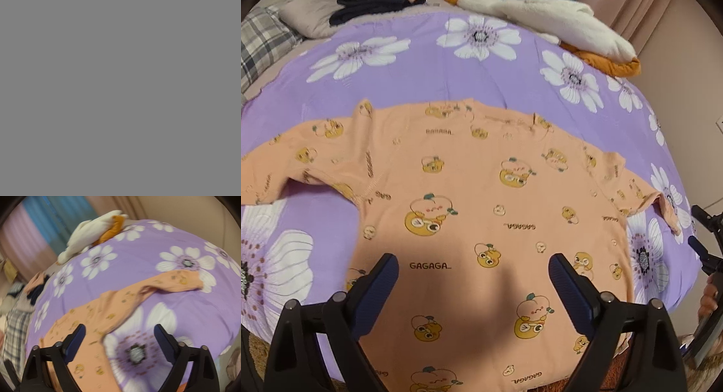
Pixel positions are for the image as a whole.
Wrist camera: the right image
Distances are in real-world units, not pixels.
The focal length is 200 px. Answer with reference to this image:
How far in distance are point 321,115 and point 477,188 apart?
256 mm

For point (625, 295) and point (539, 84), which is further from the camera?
point (539, 84)

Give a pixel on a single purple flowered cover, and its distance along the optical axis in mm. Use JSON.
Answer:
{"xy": [424, 77], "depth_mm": 300}

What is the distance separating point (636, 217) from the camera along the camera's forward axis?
28.7 cm

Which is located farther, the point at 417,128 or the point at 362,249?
the point at 417,128

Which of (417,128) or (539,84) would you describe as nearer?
(417,128)

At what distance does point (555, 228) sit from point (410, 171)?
0.172 m

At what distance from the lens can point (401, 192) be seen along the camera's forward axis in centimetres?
18.2

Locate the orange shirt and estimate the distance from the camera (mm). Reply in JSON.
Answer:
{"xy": [475, 216], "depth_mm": 192}

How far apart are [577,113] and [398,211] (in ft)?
1.401

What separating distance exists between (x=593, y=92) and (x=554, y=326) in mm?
622

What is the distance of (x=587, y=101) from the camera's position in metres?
0.441

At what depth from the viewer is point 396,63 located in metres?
0.309

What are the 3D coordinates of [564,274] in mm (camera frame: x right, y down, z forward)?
(42, 40, 90)

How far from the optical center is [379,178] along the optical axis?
0.585ft

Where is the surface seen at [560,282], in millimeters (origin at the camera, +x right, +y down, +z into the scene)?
(42, 46, 93)

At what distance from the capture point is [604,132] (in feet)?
1.289

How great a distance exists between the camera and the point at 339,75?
0.833 ft

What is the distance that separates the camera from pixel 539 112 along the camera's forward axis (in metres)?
0.332
